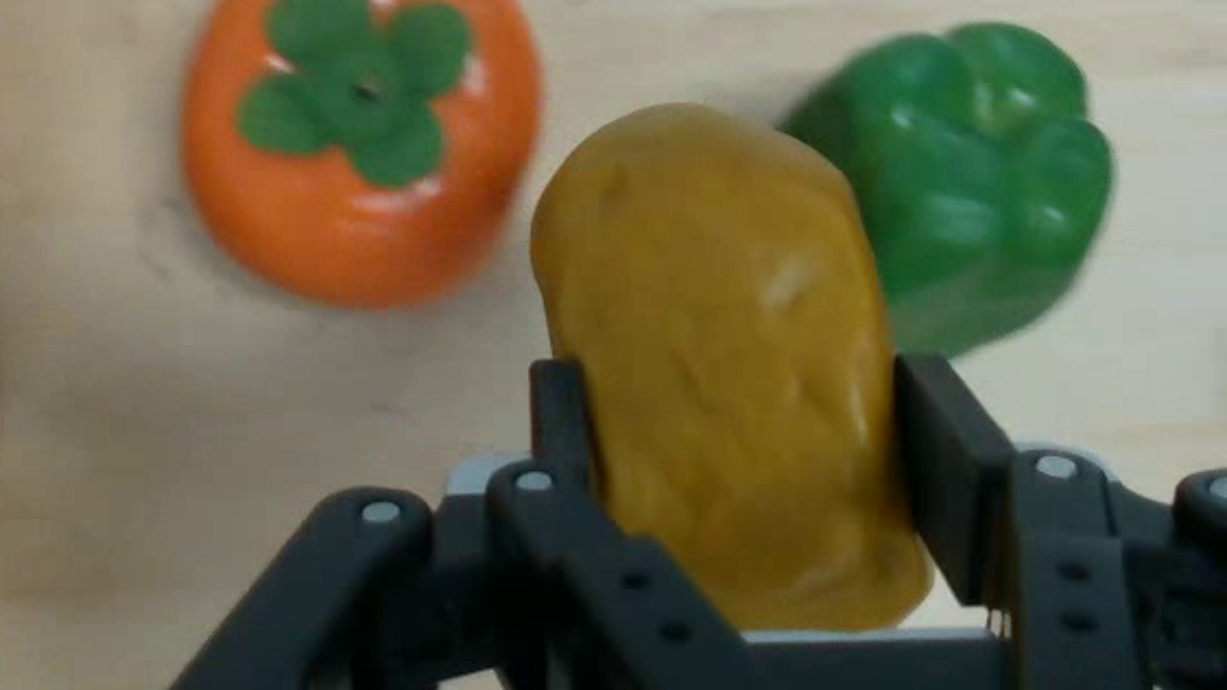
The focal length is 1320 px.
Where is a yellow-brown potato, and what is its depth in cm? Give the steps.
Pixel: (706, 269)
Endpoints: (593, 409), (888, 337)
Span in the image = sqrt((888 - 593)^2 + (409 - 337)^2) = 304 px
Physical span: about 4.3 cm
Distance = focal length * physical span / span in the image = 1320 * 4.3 / 304 = 18.7 cm
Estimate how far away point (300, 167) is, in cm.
27.9
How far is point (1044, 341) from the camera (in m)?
0.34
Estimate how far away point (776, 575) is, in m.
0.17
